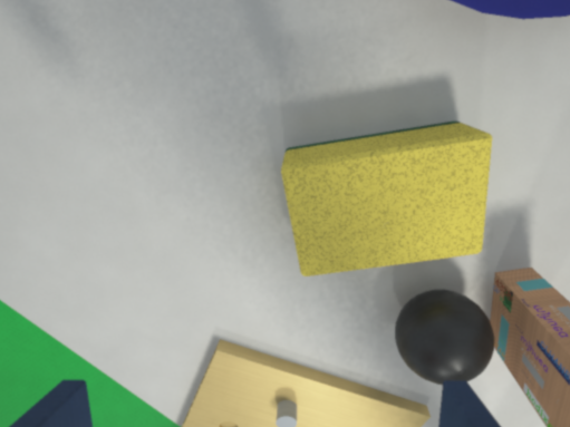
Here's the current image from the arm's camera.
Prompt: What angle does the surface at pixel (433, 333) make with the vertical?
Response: 38 degrees

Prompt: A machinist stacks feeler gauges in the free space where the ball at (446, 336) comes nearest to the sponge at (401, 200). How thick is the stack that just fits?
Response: 32 millimetres

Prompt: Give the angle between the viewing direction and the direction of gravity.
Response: 23 degrees

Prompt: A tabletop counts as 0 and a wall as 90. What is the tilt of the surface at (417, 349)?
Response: 51 degrees

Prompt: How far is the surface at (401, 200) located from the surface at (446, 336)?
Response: 81 millimetres

